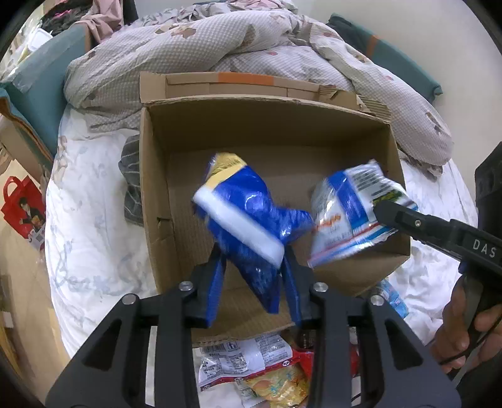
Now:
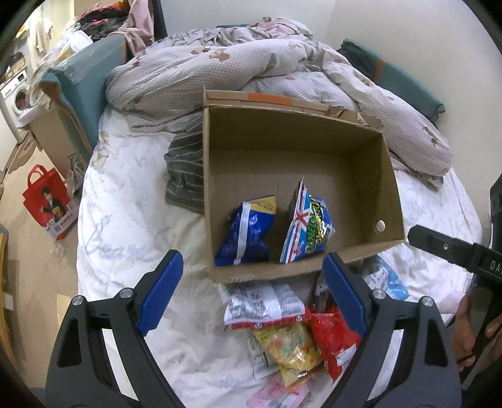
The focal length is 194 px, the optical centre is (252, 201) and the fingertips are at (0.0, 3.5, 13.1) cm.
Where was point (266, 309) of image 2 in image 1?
[246, 364]
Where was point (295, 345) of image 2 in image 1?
[283, 381]
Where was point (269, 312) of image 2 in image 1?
[251, 366]
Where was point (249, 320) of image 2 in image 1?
[228, 375]
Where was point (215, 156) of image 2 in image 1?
[176, 161]
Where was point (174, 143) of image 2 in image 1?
[126, 148]
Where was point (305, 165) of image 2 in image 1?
[291, 164]
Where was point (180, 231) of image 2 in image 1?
[144, 257]
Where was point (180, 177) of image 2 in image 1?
[136, 190]
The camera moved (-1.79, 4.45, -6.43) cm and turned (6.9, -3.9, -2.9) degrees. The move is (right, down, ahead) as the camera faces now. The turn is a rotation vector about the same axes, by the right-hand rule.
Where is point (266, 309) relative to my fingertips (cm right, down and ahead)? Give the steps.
Same point in image 1: (246, 364)
Lens distortion: too large to triangulate
Depth by eye ~ 16.6 cm
Right of the camera ~ 1.4 cm
Down from the camera ~ 10.5 cm
Offset = (right, down, depth) - fingertips = (1.4, 10.5, 16.6) - (0.0, 3.5, 13.1) = (1.4, 7.0, 3.5) cm
If I closed now, would that point be between the fingertips? no
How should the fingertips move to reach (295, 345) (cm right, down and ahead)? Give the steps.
Same point in image 1: (283, 381)
Lens distortion: too large to triangulate
Depth by eye ~ 17.6 cm
Right of the camera ~ 5.0 cm
Down from the camera ~ 16.8 cm
Offset = (right, down, depth) - fingertips = (5.0, 16.8, 17.6) - (0.0, 3.5, 13.1) = (5.0, 13.3, 4.5) cm
If I closed now, would that point be between the fingertips? no
